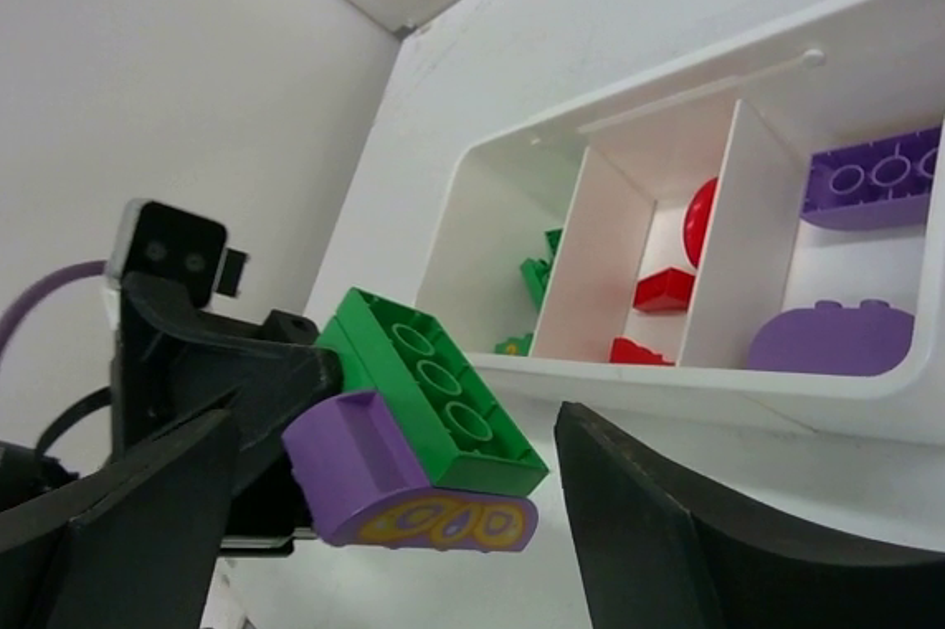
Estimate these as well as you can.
Rotate this image 180 degrees: would the lego near 869,185 then appear lower than the green brick near 395,350?
Yes
Moving straight at a fixed speed, which of the lego near 869,185 or the green brick near 395,350 would take the camera more seconds to touch?
The lego
Does the lego near 869,185 fail to be farther from the camera than the green brick near 395,350?
No
A guess about which side of the lego near 869,185 the green brick near 395,350 is on turned out incorrect. Which side was guessed, right or left?
Right
If the camera had to dodge the lego near 869,185, which way should it dodge, left or right?
Left
